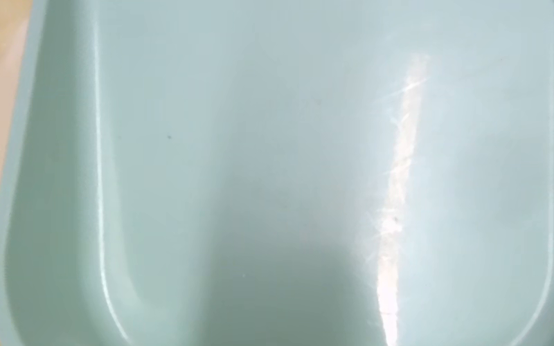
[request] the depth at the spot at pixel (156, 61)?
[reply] Approx. 5.4 in.
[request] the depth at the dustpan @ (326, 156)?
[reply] Approx. 4.9 in.
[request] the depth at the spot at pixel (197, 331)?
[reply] Approx. 4.7 in.
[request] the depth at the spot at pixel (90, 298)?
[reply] Approx. 4.8 in.
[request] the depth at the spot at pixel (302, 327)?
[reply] Approx. 4.5 in.
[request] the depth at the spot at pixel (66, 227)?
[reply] Approx. 4.8 in.
